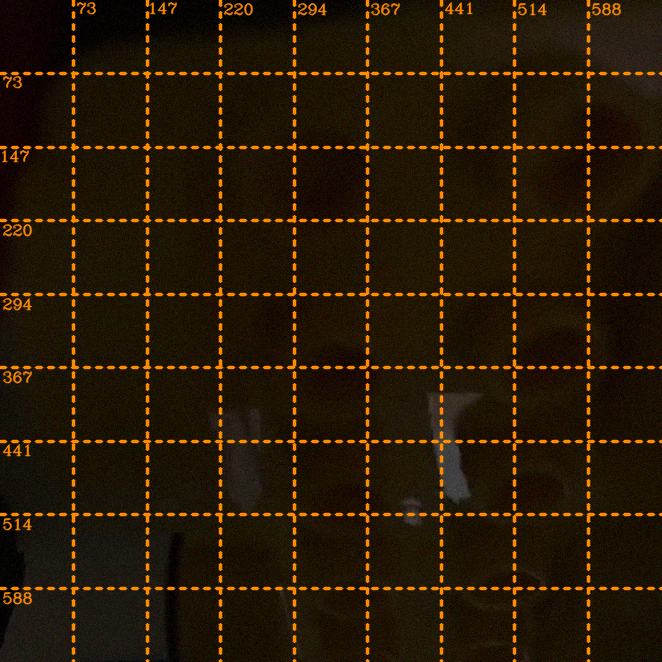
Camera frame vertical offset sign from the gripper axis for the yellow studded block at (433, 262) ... up
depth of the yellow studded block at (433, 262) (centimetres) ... 4.8
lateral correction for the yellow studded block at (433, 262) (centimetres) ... 0.8 right
